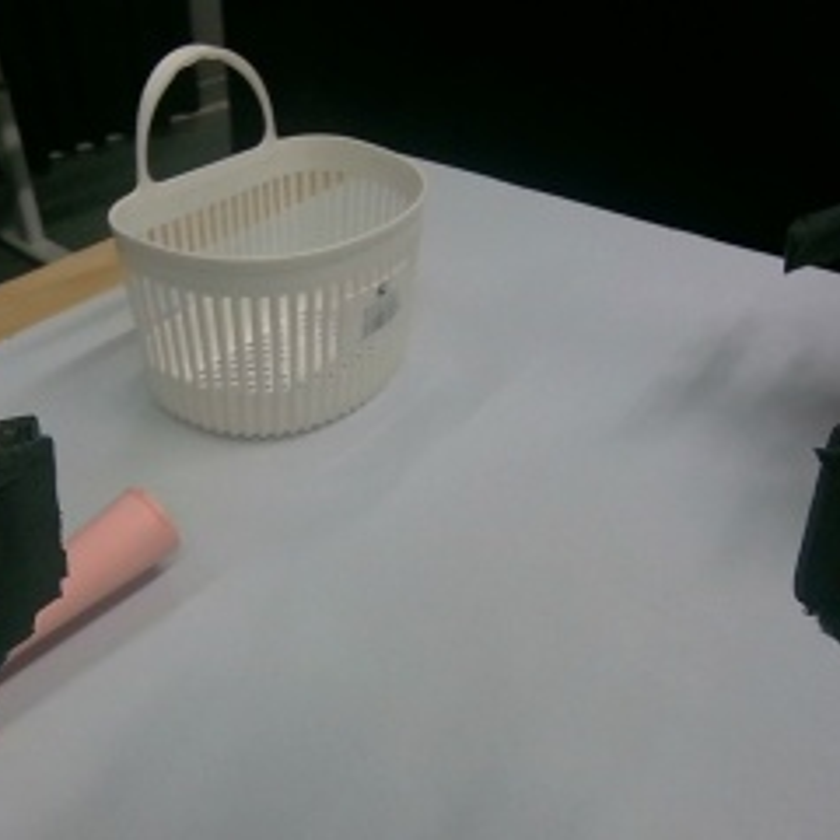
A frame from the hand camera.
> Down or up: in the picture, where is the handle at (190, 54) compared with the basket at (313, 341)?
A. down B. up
B
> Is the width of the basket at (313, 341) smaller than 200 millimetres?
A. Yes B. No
A
